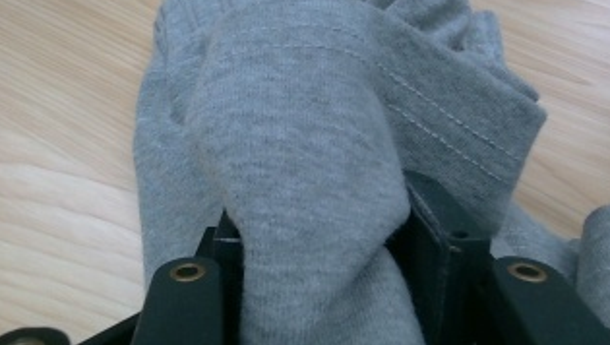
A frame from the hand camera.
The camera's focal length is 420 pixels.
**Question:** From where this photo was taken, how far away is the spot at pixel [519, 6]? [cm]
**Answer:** 23.5cm

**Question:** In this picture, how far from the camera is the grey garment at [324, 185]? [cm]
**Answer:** 7.9cm

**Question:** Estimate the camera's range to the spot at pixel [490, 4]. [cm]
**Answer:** 23.3cm

